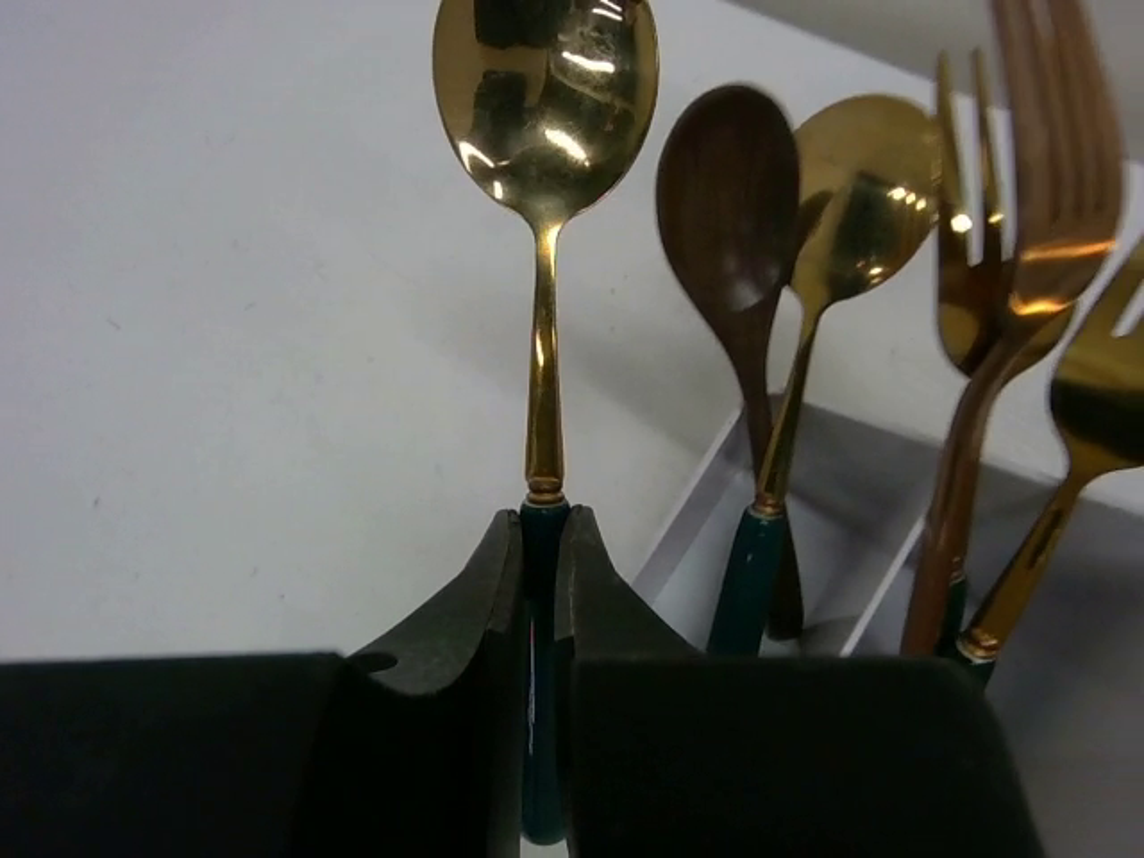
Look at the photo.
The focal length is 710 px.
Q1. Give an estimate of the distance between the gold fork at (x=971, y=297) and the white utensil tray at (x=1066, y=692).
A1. 147 mm

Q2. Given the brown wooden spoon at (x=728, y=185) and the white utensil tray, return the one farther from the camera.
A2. the white utensil tray

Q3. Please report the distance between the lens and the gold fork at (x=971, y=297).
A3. 123 mm

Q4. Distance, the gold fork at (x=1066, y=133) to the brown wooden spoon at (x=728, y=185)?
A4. 58 mm

